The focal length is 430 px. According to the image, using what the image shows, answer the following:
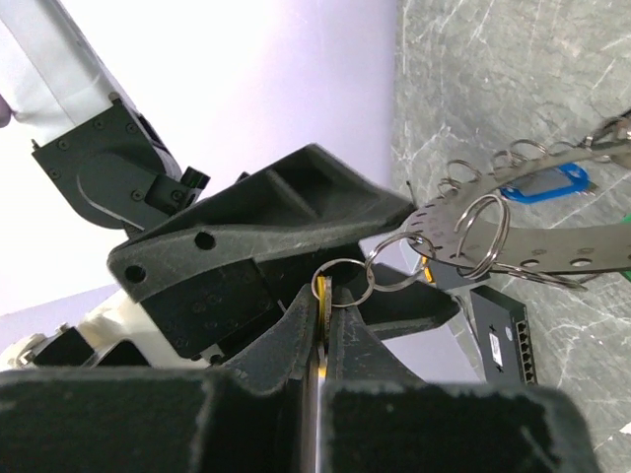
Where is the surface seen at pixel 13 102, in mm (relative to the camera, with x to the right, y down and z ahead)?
(-170, -76, 253)

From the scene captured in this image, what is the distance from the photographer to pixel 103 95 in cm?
25.8

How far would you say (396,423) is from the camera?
3.1 cm

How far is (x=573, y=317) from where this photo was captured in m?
0.437

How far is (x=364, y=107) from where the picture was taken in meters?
0.832

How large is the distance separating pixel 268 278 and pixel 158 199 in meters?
0.097

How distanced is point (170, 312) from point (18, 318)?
36.39 inches

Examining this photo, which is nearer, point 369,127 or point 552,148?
point 552,148

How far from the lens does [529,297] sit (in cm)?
50.8

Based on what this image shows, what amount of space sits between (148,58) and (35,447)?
730 mm

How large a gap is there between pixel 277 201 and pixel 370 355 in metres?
0.113

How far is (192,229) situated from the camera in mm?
172

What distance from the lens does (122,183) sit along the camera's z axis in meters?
0.251

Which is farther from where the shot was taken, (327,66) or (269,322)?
(327,66)

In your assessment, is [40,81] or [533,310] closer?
[40,81]

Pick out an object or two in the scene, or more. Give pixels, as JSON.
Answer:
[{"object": "keyring", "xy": [502, 236]}]

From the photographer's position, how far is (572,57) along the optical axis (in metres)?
0.345

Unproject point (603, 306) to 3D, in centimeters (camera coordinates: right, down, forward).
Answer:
(28.0, 6.9, 38.9)
